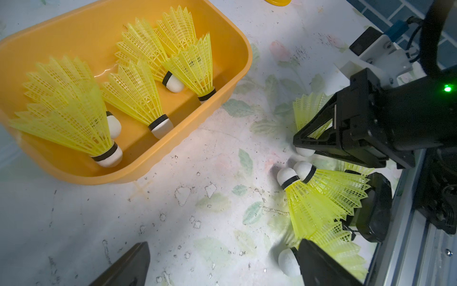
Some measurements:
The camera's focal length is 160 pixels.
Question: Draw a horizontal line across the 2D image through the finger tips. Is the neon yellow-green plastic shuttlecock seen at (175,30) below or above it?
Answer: above

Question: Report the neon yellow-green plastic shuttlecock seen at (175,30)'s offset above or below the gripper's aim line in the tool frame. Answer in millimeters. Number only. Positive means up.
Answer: 127

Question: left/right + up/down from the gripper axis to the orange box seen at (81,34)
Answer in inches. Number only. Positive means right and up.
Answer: (-6.2, 4.6)

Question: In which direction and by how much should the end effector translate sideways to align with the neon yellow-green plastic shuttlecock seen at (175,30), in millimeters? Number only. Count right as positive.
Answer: -63

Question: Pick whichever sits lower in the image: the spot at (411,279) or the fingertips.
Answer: the spot at (411,279)

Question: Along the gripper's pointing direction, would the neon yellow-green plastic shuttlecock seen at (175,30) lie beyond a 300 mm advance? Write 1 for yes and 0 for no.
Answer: 0

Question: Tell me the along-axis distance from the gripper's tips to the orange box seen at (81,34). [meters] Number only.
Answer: 0.152

